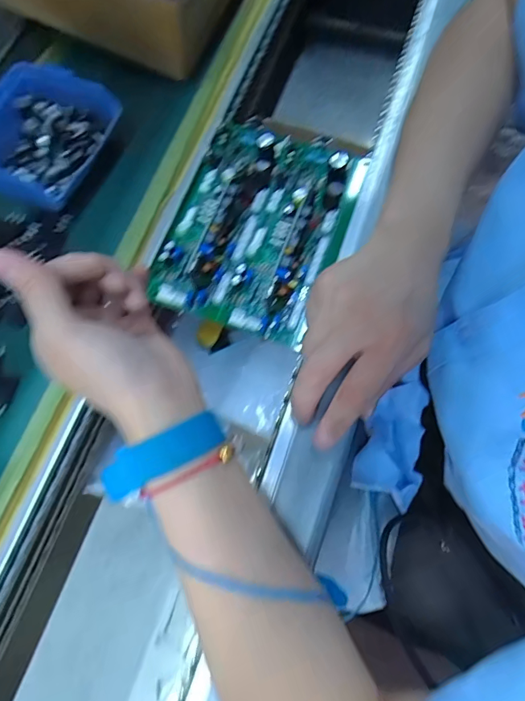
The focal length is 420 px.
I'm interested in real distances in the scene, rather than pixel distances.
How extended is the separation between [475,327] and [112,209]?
0.961 ft

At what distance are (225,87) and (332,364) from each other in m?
0.29

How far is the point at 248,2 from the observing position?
410 millimetres

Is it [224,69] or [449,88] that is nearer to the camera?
[449,88]

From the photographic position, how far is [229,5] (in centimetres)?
40.1

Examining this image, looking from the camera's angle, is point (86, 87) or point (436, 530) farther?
point (436, 530)

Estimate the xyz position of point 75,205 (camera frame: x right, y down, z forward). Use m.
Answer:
(-0.152, -0.118, 0.345)

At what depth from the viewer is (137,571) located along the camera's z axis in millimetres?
363

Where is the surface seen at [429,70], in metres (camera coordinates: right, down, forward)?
(0.131, -0.219, 0.331)

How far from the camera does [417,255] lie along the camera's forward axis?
0.27 meters

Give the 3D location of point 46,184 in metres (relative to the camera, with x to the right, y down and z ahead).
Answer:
(-0.176, -0.135, 0.345)

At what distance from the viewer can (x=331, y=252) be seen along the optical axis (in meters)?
0.33

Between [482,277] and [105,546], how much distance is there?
0.36 meters

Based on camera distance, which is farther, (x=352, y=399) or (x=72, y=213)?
(x=72, y=213)

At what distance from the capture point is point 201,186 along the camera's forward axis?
0.36 metres

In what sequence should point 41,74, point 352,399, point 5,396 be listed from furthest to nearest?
point 41,74
point 5,396
point 352,399

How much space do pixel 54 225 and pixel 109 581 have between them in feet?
0.99

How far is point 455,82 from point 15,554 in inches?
17.49

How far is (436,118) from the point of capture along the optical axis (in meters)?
0.30

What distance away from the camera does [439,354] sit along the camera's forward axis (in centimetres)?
29.5

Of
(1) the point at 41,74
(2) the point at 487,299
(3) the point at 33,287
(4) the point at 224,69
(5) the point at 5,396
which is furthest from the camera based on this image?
(4) the point at 224,69

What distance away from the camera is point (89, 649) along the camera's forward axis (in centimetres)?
35.2
